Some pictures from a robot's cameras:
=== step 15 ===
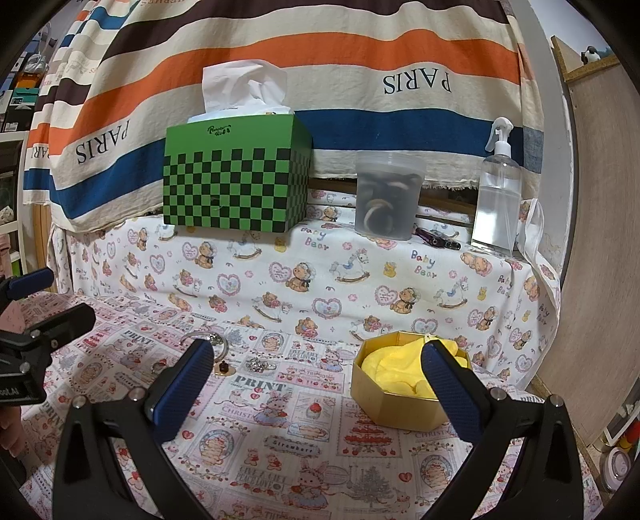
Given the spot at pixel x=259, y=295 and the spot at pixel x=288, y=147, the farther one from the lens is the spot at pixel x=259, y=295.
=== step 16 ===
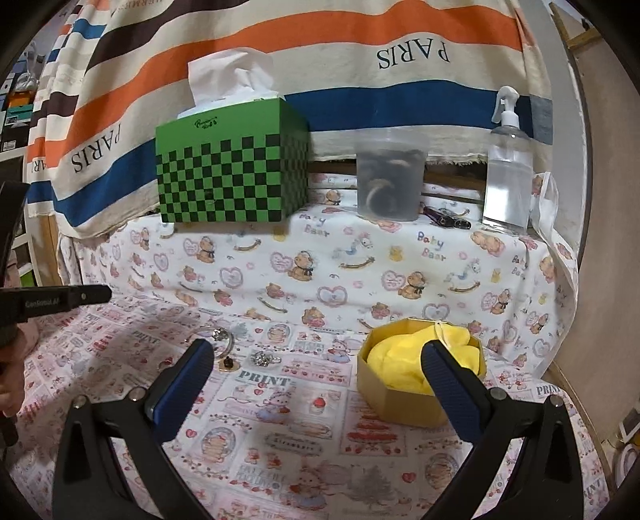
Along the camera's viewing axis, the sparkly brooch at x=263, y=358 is 0.257 metres out.
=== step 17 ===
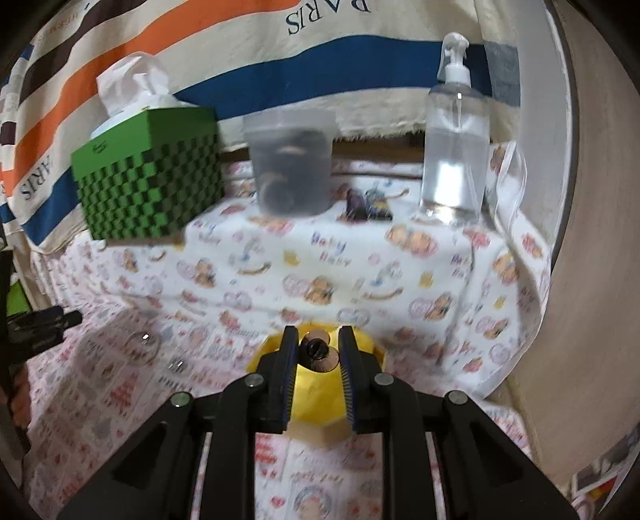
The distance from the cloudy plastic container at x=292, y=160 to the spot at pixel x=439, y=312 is 0.216 metres.
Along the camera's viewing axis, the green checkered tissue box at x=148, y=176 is 0.181 metres out.
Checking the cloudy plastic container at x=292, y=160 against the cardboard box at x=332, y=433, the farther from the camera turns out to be the cloudy plastic container.
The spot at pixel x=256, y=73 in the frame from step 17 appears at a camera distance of 0.219 metres.
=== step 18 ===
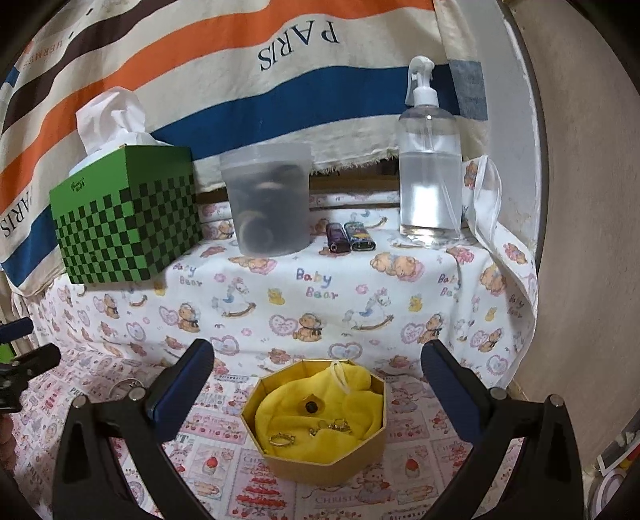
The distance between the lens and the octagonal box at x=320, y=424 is 0.184 metres.
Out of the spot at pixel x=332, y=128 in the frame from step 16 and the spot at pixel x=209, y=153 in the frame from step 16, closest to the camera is the spot at pixel x=209, y=153 in the frame from step 16.
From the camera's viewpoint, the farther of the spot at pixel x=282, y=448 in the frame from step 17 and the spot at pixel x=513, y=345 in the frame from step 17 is the spot at pixel x=513, y=345 in the frame from step 17.
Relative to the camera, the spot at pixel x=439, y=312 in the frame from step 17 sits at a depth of 0.242 metres.
